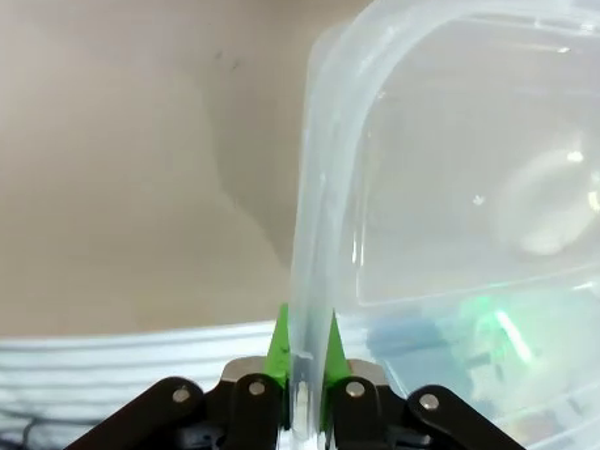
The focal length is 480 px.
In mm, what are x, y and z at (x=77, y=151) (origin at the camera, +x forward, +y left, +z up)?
(213, 108, 36)

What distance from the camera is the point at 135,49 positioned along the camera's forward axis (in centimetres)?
20.0

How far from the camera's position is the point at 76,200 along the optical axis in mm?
225

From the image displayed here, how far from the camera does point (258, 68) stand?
0.228 metres

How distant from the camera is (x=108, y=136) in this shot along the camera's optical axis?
0.708ft

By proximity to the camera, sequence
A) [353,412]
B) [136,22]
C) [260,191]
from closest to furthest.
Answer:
[353,412] < [136,22] < [260,191]

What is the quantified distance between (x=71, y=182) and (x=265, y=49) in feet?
0.388

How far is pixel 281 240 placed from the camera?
283 millimetres

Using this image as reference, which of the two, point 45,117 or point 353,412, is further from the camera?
point 45,117

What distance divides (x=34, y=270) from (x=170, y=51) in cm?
14.0

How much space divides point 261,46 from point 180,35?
0.041 metres

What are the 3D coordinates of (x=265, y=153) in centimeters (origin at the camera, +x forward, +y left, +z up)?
(25.2, 1.8, 3.8)

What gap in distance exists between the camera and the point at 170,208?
0.813 feet

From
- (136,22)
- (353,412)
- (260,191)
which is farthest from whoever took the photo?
(260,191)

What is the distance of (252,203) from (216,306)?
0.073 metres

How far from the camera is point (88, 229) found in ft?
0.773

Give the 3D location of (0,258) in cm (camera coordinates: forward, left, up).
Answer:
(22.2, 16.2, -1.8)

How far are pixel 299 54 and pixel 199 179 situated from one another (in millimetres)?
84

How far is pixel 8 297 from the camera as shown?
234 mm

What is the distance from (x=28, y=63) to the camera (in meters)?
0.183

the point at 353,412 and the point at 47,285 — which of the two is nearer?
the point at 353,412

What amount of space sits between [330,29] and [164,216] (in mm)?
133
